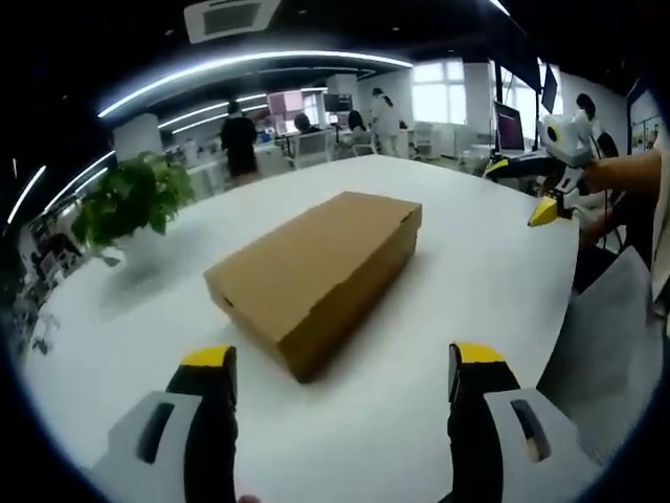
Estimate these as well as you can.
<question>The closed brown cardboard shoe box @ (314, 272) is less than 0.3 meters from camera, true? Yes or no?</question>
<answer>Yes</answer>
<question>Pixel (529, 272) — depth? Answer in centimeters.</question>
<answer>29.2 centimeters or so.</answer>
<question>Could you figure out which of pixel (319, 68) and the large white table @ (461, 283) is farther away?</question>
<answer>I'd go with pixel (319, 68).</answer>
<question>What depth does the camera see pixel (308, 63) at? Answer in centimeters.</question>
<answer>391.6 centimeters from the camera.</answer>
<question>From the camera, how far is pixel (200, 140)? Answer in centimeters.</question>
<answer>I'd estimate 440.3 centimeters.</answer>
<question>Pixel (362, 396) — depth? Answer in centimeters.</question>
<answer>Its depth is about 18.7 centimeters.</answer>
